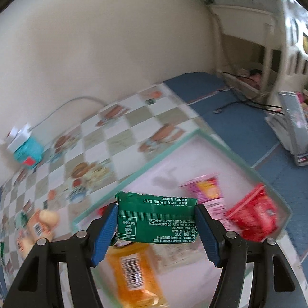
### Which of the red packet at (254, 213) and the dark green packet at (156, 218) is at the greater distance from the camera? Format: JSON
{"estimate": "red packet"}

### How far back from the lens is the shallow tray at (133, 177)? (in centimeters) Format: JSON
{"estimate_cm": 23.9}

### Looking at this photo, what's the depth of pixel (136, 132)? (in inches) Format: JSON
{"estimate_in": 13.2}

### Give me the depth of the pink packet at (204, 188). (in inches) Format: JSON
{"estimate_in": 7.4}

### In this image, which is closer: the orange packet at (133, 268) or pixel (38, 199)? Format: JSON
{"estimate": "orange packet at (133, 268)"}

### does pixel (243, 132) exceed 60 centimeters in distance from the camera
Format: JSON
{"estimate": false}

